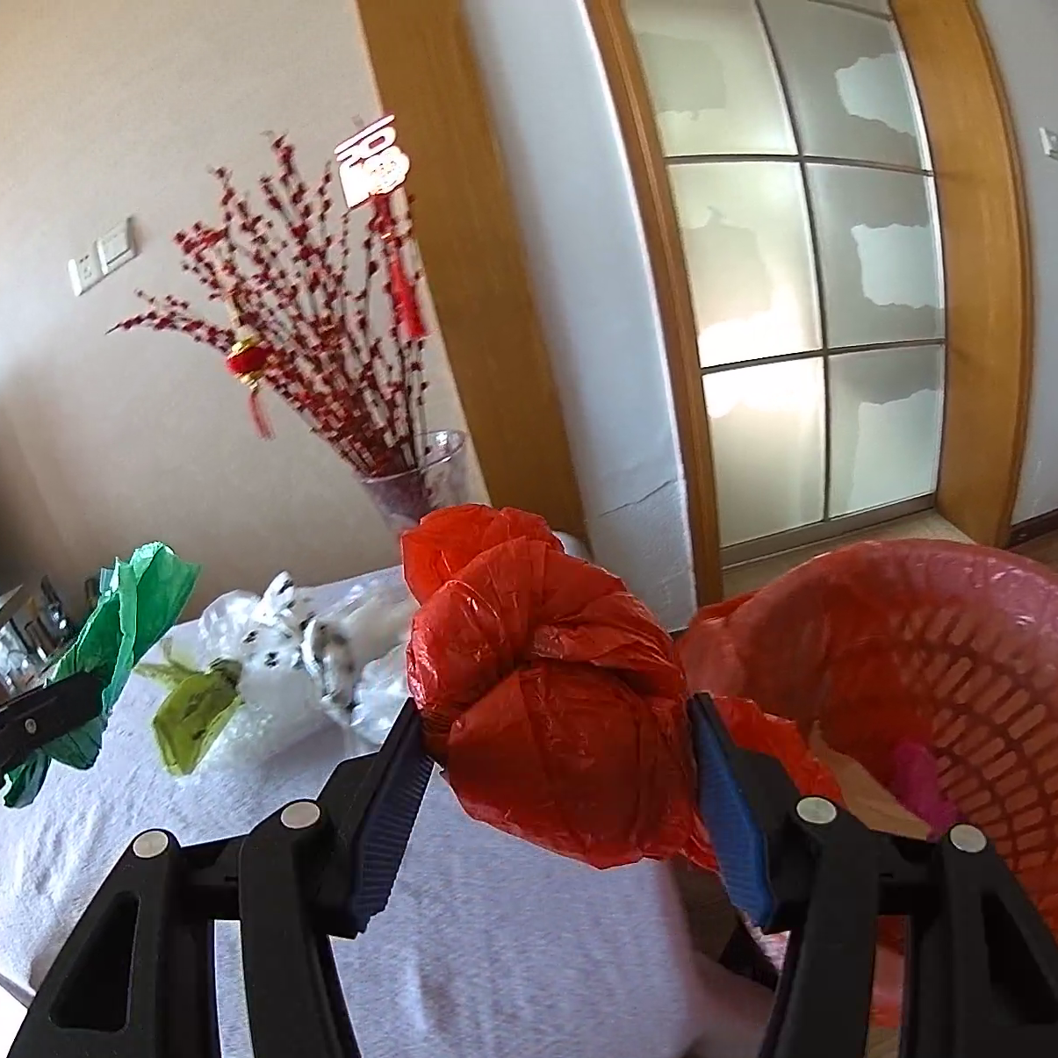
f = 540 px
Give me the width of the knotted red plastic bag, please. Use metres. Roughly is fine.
0.06 metres
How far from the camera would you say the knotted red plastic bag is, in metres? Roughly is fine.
0.10 metres
